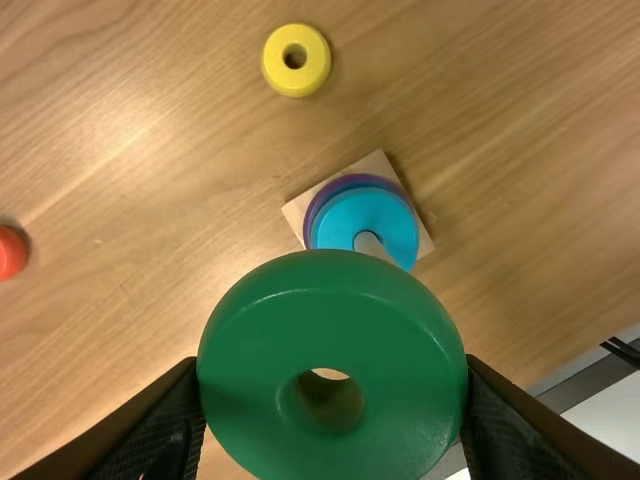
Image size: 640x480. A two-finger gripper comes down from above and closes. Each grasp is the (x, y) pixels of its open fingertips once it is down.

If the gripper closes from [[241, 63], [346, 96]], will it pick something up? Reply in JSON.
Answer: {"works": true}

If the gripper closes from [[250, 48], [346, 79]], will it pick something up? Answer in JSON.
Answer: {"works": true}

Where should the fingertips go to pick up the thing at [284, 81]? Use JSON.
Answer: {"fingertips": [[250, 80], [344, 51]]}

